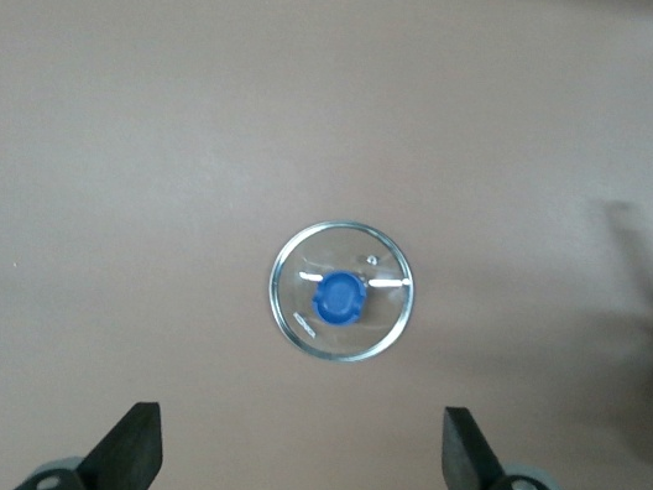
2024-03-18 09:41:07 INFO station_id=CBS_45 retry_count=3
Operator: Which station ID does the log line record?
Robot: The log line records the station ID CBS_45.
Operator: For this image, determine the depth of the lid at 343,290. Round it.
Robot: 0.53 m
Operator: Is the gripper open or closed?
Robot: The gripper is open.
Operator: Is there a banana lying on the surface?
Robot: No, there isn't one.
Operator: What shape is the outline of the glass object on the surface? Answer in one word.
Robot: Round
